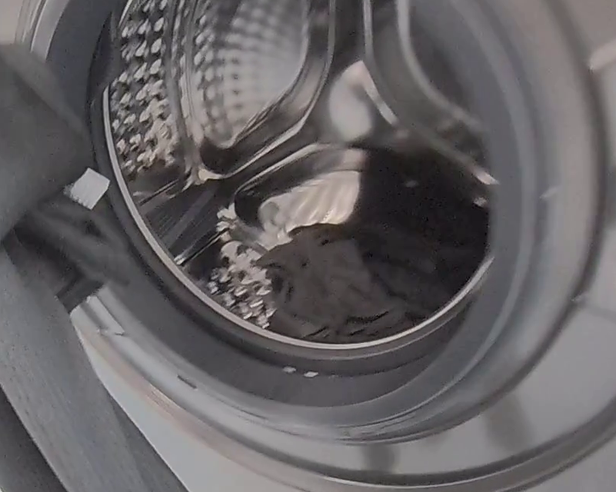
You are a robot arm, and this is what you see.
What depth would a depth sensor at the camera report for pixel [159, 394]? 34.5 cm
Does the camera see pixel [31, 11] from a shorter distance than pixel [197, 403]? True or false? True
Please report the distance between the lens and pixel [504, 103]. 13.4 cm
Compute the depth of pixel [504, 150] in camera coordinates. 14.1 cm
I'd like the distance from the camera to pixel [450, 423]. 20.8 cm
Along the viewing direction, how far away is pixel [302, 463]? 28.9 cm
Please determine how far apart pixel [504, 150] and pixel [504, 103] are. 1.6 cm
